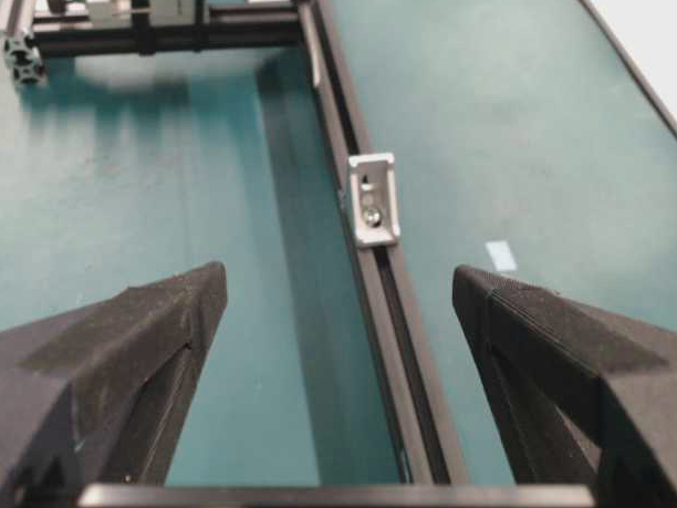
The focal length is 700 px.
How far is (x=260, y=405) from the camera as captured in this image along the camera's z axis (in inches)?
11.34

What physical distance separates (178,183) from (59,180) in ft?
0.201

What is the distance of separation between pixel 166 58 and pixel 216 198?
0.123 meters

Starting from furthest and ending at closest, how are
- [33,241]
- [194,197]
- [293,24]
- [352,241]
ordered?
[293,24], [194,197], [33,241], [352,241]

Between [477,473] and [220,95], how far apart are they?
25.4 centimetres

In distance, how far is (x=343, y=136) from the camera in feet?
1.128

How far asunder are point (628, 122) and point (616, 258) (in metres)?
0.109

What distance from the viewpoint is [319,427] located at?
28.4 cm

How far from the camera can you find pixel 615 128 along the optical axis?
41.3 centimetres

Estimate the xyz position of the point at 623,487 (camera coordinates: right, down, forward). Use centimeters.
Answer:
(3.5, 2.9, 8.7)

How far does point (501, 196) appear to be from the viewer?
373 mm

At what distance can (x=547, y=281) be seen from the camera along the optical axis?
13.33 inches

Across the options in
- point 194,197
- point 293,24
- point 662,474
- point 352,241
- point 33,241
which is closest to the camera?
point 662,474

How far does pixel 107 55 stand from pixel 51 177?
0.106 meters

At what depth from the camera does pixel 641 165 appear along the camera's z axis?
0.394 m

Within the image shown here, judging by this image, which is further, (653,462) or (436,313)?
(436,313)

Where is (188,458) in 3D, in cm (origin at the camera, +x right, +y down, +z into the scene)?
(-5.8, 7.9, 27.2)

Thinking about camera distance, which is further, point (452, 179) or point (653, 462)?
point (452, 179)

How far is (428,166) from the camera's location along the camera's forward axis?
38.4cm

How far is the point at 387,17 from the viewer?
0.472m

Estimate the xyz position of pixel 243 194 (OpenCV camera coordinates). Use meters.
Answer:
(-0.049, -0.031, 0.362)

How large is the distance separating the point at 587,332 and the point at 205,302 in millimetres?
73

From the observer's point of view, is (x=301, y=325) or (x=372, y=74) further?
(x=372, y=74)
